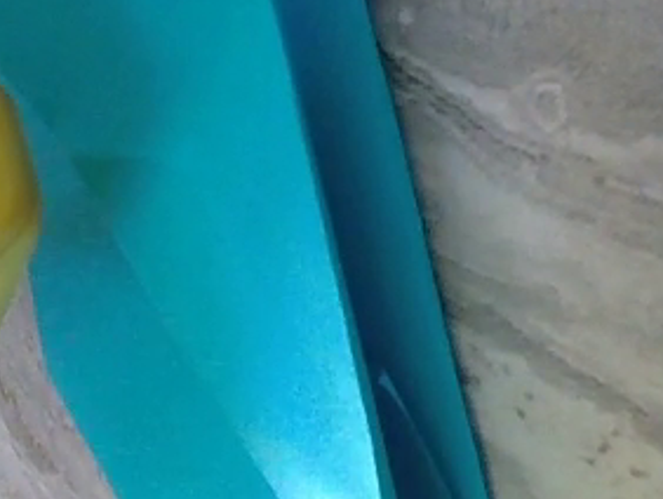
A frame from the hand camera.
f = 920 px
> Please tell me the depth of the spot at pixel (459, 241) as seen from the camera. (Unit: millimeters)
around 81mm
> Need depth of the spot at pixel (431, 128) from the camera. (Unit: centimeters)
around 8.1cm
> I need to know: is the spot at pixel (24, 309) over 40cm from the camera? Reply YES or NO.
NO
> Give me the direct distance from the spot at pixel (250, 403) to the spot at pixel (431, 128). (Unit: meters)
around 0.039m
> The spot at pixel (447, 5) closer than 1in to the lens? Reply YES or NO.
NO
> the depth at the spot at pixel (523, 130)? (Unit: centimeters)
around 7.3cm
